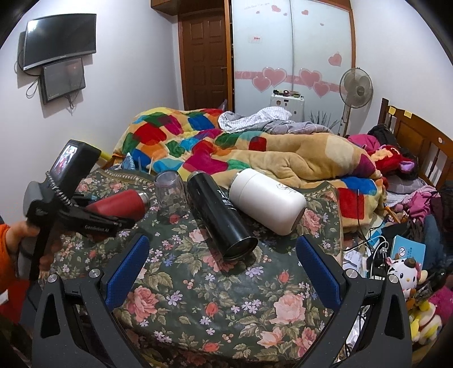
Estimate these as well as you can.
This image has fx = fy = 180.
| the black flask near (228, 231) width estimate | 5.7 centimetres |
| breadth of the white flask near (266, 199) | 7.8 centimetres |
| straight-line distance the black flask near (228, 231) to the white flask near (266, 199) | 8.4 centimetres |
